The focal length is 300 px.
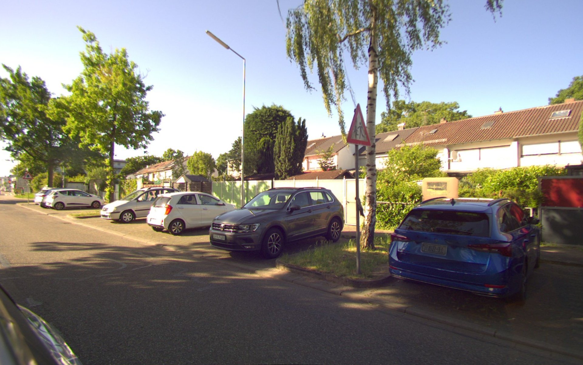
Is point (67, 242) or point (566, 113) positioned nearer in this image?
point (67, 242)

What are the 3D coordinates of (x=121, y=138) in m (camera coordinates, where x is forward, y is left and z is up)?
(17.68, 9.69, 2.45)

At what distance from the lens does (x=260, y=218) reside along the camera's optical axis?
6.83 meters

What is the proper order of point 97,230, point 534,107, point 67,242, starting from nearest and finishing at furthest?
point 67,242
point 97,230
point 534,107

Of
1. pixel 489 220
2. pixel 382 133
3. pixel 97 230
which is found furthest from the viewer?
pixel 382 133

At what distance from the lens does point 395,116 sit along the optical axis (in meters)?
49.9

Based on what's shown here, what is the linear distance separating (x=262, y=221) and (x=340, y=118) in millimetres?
3381

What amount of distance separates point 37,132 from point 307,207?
32187 mm

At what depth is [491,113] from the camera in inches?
1096

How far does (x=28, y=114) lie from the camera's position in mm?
28251

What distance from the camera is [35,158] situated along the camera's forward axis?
30.8 metres

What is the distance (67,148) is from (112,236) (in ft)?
81.5

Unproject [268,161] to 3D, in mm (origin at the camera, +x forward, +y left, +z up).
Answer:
(20229, 1254, 1255)

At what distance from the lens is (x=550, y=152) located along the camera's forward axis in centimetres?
2124

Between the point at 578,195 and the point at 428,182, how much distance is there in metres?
4.31

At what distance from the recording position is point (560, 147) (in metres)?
20.7

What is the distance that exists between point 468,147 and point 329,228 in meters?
22.1

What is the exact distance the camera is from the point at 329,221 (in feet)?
29.0

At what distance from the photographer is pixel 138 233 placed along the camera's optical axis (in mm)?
11142

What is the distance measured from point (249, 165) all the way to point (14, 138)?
26.9 m

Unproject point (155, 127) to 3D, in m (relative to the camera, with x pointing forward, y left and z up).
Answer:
(18.94, 8.20, 3.29)

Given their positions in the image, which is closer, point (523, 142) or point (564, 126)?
point (564, 126)

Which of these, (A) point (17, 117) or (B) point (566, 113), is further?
(A) point (17, 117)
